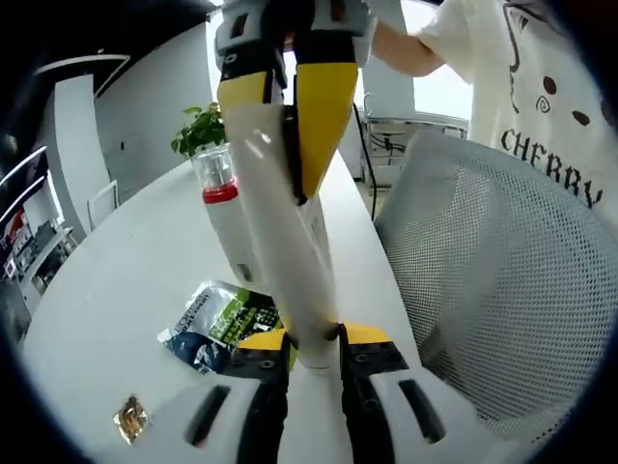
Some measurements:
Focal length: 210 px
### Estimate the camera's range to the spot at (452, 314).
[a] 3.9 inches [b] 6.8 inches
[b] 6.8 inches

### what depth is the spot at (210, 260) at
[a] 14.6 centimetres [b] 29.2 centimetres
[b] 29.2 centimetres

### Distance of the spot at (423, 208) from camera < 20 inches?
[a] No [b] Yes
[b] Yes

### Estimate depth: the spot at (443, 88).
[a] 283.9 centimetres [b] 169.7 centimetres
[b] 169.7 centimetres

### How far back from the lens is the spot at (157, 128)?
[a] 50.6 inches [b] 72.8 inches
[b] 72.8 inches

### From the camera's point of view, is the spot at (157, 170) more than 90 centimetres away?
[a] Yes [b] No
[a] Yes

